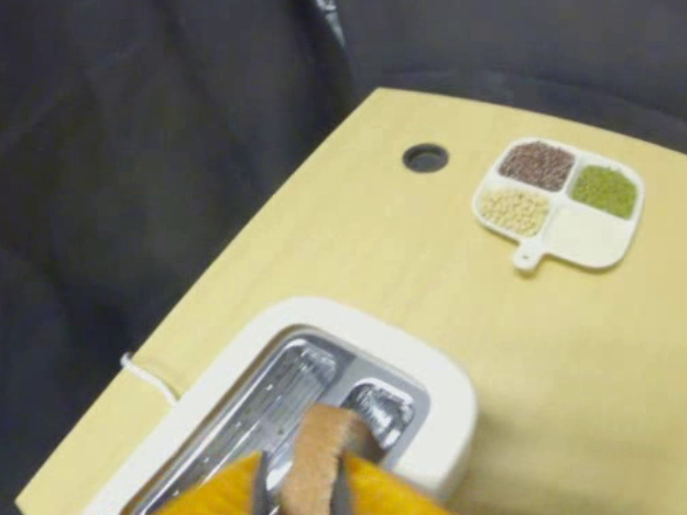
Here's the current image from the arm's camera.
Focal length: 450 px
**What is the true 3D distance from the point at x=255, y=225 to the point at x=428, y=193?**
201mm

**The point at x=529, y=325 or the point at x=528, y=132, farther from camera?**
I think the point at x=528, y=132.

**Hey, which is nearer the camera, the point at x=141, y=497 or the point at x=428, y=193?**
The nearer one is the point at x=141, y=497.

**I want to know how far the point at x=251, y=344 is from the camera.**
I'd say 210mm.

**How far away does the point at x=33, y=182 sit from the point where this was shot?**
It's about 444mm away.

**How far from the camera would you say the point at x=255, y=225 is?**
516mm or so.

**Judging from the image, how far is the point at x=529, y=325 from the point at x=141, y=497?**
I get 311mm.

